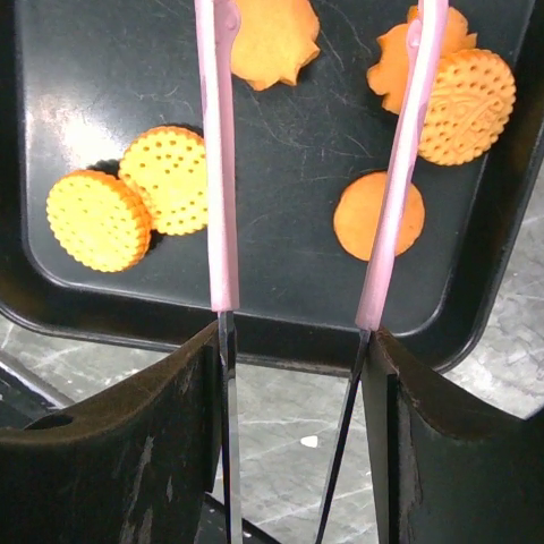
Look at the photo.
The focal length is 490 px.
you're the gripper. is the orange cookie located at x=473, y=91 less than 20 centimeters from your fingertips?
1: No 2: Yes
=> 2: Yes
Relative to where the hand is now, is the baking tray located at x=73, y=70 left or right?
1: right 2: left
=> 2: left
How much more must the gripper move forward for its fingers to be level with the baking tray located at x=73, y=70?
1: 23 centimeters 2: 12 centimeters
=> 2: 12 centimeters
